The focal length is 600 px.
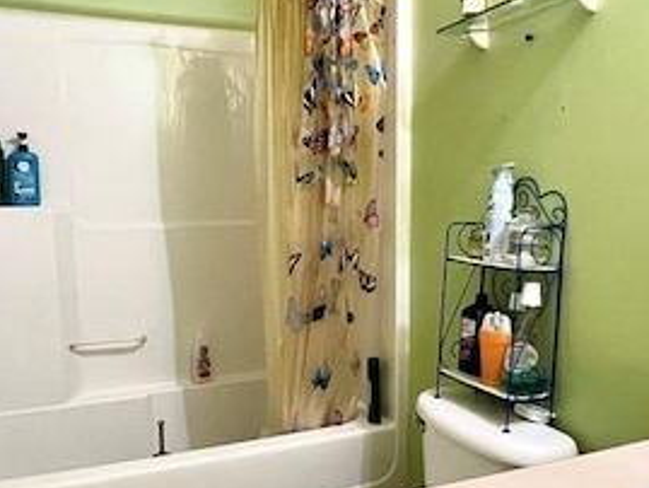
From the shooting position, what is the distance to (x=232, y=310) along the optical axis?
102 inches

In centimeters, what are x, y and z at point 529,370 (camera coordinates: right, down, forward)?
(45, 28, 137)

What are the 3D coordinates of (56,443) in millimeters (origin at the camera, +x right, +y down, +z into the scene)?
(-999, 736, 2198)

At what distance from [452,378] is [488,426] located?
20 cm

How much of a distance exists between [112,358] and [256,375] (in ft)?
1.99

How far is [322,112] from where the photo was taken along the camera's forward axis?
6.19 ft

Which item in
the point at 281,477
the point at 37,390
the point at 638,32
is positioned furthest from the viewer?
the point at 37,390

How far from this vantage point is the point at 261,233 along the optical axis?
2057mm

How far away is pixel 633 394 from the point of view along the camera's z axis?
1.19m

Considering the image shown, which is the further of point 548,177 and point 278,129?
point 278,129

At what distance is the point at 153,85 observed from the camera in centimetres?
238

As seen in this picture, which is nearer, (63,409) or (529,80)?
(529,80)

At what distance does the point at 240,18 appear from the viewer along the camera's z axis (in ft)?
8.03

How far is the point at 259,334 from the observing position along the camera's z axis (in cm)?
262

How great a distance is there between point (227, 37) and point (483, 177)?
4.56 ft

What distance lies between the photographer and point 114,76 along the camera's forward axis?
232 cm

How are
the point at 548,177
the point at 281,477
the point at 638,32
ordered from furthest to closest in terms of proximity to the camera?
1. the point at 281,477
2. the point at 548,177
3. the point at 638,32

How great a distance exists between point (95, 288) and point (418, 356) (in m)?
1.29

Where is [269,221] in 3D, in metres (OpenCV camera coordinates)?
(-0.19, -0.08, 2.00)

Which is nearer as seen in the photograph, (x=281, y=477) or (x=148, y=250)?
(x=281, y=477)

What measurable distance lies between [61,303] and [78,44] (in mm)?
976

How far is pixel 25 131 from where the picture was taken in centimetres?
220

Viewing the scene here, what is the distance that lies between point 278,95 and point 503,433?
4.07 feet
